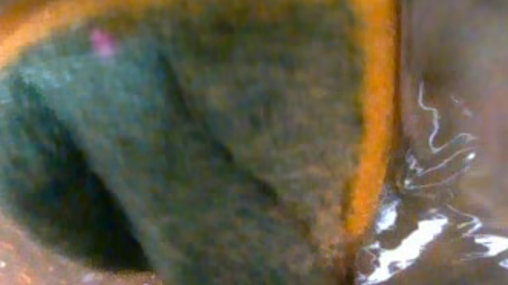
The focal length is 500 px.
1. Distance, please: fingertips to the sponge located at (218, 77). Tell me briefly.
Measured at the fingertips, my distance to the sponge located at (218, 77) is 1.9 in.
